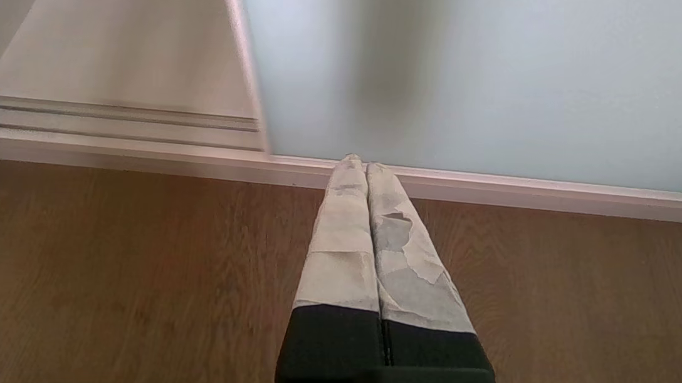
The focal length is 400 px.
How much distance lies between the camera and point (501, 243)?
0.75 metres

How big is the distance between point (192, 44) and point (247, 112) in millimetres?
206

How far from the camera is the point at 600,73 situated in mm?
483

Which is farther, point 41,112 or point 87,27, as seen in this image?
point 87,27

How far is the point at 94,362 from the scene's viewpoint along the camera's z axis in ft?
2.04

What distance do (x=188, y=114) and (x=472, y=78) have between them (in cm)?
50.7

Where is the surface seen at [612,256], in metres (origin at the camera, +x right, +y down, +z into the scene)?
(0.501, 0.120, 0.758)

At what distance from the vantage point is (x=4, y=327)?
63.5 cm

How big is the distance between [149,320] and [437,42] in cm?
60.5

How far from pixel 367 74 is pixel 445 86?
0.333 ft

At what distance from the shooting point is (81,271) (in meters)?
0.68

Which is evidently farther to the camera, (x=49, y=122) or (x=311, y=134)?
(x=49, y=122)

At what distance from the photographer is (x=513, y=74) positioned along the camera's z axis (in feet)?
1.62

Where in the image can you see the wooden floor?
[110,268]

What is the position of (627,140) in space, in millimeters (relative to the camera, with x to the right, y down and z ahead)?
(412, -74, 594)

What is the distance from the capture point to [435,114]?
57.4 cm

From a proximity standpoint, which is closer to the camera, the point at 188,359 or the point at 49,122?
the point at 188,359

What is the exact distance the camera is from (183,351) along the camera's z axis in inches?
25.18
